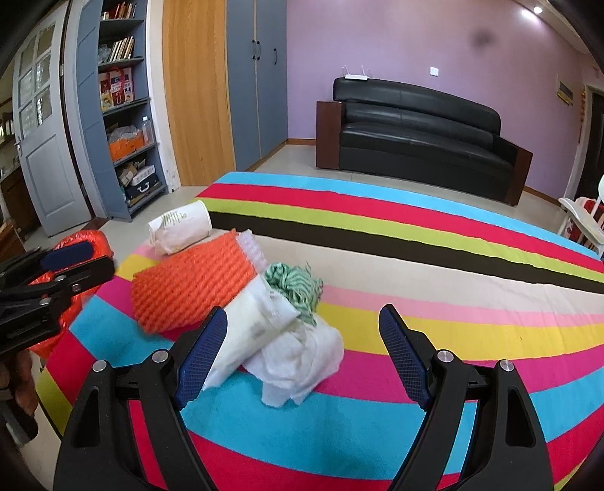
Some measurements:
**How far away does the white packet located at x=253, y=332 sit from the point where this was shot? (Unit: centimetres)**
14.0 centimetres

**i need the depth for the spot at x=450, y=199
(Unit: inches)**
55.0 inches

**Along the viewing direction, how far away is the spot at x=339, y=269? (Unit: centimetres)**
25.8 centimetres

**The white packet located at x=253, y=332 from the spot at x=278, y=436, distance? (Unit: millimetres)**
81 millimetres

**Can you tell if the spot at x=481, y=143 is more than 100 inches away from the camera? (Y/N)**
N

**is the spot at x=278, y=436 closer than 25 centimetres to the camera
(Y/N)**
Y

